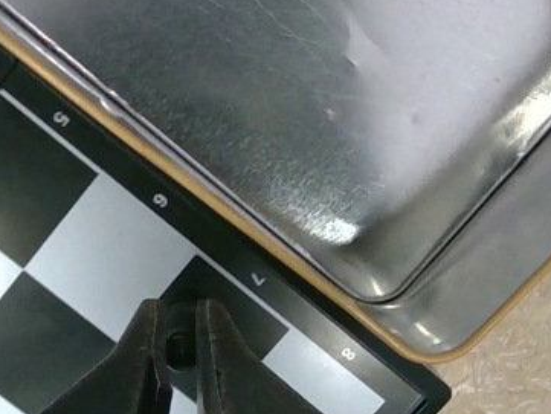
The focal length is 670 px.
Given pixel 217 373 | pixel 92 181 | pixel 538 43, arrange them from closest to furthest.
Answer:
pixel 217 373
pixel 92 181
pixel 538 43

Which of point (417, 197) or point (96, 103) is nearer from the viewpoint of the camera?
point (96, 103)

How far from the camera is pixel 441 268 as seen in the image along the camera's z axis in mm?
184

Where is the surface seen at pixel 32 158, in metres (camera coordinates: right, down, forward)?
(-0.060, -0.012, 0.160)

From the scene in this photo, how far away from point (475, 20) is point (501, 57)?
12 mm

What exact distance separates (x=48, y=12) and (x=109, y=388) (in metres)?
0.114

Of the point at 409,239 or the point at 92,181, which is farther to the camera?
the point at 409,239

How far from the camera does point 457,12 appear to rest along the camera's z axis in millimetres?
181

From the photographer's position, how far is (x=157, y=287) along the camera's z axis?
167 mm

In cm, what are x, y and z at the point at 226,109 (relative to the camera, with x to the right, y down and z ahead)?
(-1.3, -2.6, 17.6)

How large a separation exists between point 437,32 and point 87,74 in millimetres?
91

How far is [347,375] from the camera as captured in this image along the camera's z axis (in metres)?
0.177

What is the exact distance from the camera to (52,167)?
0.526 ft

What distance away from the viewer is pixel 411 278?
189 millimetres

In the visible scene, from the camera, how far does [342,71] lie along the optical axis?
18.0 cm

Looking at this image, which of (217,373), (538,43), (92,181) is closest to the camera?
(217,373)

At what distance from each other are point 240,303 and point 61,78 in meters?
0.071

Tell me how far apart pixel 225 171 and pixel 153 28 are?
0.136ft

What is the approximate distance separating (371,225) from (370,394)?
0.045m

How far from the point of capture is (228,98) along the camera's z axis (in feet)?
0.578

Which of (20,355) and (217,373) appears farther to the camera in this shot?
(20,355)

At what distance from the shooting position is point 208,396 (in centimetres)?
9.0

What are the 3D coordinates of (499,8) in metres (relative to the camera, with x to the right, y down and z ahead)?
(0.057, -0.051, 0.183)
